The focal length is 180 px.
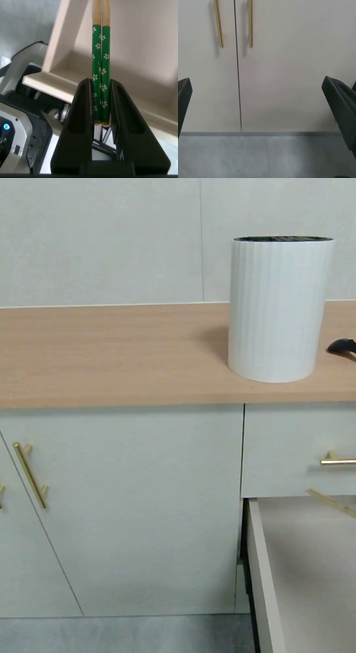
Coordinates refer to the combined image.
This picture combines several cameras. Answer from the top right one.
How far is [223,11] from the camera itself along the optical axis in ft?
1.49

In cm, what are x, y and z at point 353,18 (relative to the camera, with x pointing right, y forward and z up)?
(23.0, 51.2, 19.0)

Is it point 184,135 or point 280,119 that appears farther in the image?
point 184,135

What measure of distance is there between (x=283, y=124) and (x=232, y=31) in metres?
0.49

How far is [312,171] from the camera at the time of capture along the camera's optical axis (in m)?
0.86

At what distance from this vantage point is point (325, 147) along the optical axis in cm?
94.4

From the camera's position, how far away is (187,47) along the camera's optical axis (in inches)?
20.01

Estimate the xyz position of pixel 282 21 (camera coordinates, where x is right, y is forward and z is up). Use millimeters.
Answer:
(41, 492, 183)

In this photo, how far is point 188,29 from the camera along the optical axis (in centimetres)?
47.3

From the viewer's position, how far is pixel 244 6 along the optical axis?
0.45 m

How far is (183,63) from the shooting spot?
1.786 feet

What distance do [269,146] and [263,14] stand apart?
26.65 inches

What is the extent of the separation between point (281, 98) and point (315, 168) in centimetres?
41.5

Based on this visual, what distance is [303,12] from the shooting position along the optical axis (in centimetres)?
48.2

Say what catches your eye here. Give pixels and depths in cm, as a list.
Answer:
- cabinet doors (235, 56): 55.2 cm

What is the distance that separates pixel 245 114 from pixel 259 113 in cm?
6.1

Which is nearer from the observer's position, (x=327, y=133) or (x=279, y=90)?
(x=279, y=90)

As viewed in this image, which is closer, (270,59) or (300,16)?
(300,16)
